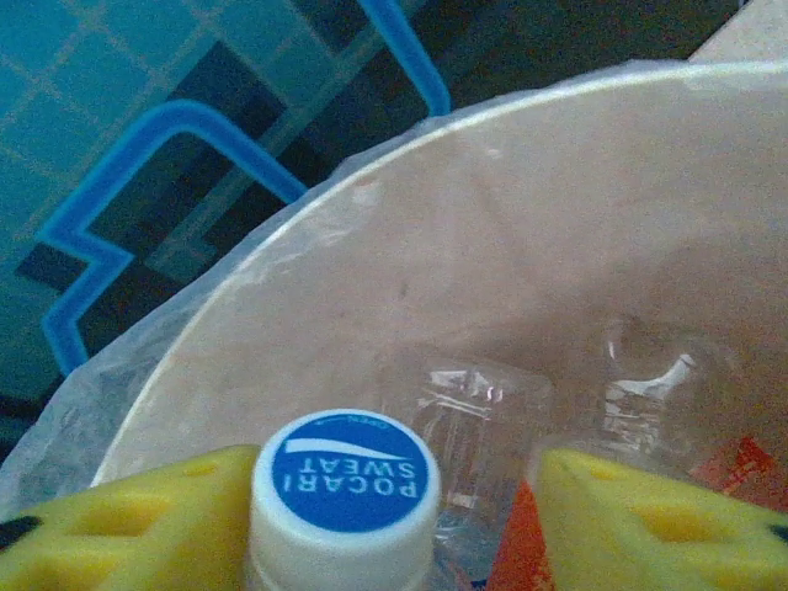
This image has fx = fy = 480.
Estimate the camera's range to the blue-and-white cap. Report lengths in centimetres. No need to be exact. Write numbers in words.
Answer: Seven centimetres
